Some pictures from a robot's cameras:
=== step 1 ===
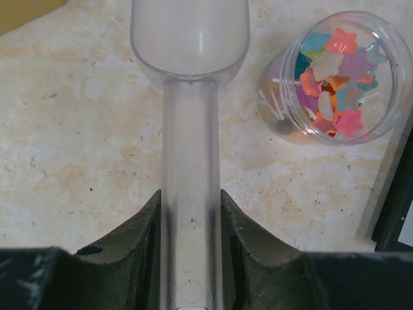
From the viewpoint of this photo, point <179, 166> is 11.8 centimetres away.
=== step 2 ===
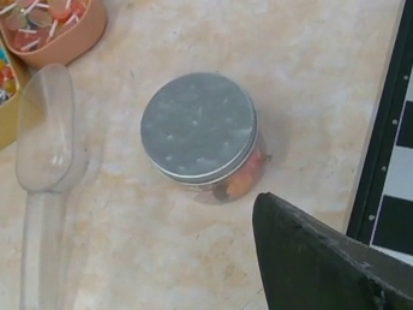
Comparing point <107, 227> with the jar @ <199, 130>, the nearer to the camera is the jar @ <199, 130>.
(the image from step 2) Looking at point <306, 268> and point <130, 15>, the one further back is point <130, 15>.
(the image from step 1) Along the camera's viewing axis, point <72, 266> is 3.6 centimetres out.
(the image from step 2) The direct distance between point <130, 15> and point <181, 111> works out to 18.8 centimetres.
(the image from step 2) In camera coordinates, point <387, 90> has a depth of 39.7 centimetres.
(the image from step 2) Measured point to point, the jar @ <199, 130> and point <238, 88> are 4.0 centimetres apart.
